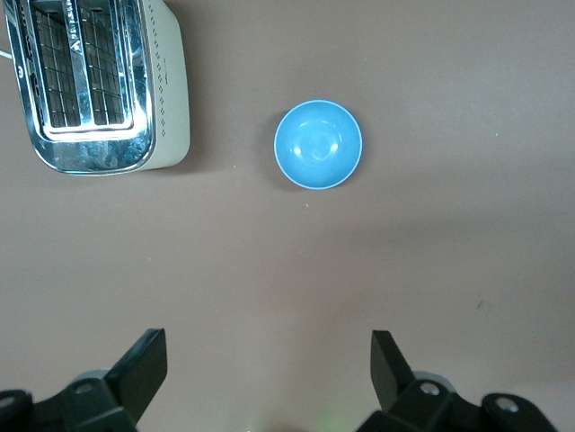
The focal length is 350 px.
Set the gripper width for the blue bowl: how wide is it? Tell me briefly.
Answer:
Around 13.7 cm across.
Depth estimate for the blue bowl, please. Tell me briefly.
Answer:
Looks like 56.4 cm.
